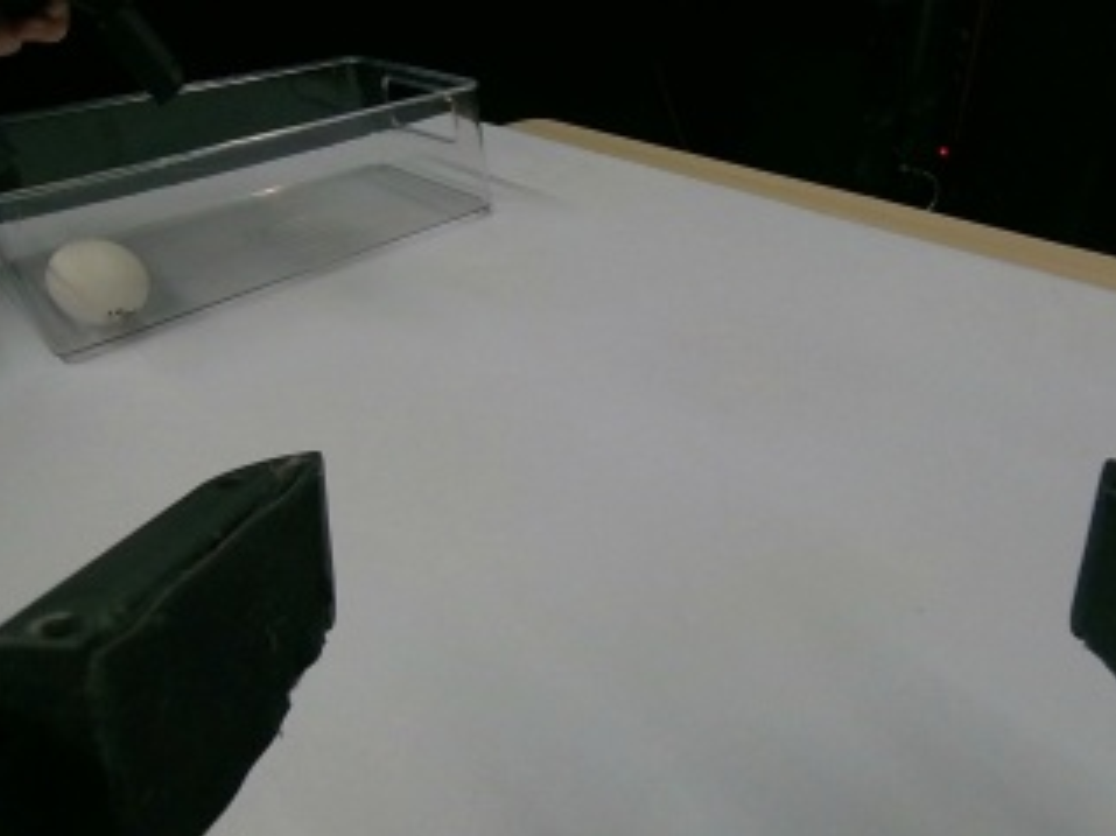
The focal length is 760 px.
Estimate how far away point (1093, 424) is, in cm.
28.2
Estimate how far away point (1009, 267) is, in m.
0.395
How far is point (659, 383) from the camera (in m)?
0.315
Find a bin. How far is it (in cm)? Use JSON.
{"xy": [323, 131], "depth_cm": 39.1}
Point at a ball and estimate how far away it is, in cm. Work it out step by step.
Location: (96, 281)
Edge pixels: (97, 239), (97, 327)
Apparent size = 327 - 239 = 88 px
Physical size ~ 4.1 cm
Depth = focal length * physical size / apparent size = 760 * 4.1 / 88 = 35.4 cm
